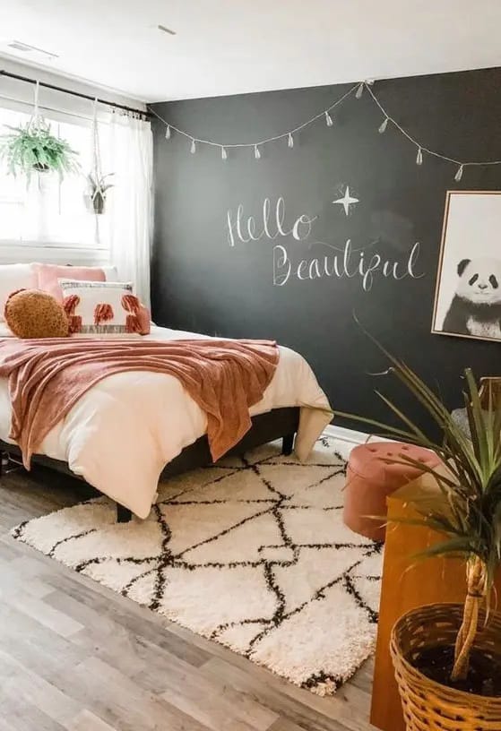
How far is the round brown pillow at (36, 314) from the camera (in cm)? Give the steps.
Endpoints: (4, 315), (66, 315)
Actual span ≈ 35.8 cm
Apparent span = 66 − 4 = 62 px
Focal length ≈ 630 px
Depth = focal length × actual span ÷ apparent span = 630 × 35.8 ÷ 62 = 363.8 cm
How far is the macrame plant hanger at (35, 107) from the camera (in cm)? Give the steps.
Endpoints: (36, 80), (35, 128)
Actual span ≈ 33.0 cm
Apparent span = √((36 − 35)² + (128 − 80)²) = 48 px
Depth = focal length × actual span ÷ apparent span = 630 × 33.0 ÷ 48 = 433.1 cm
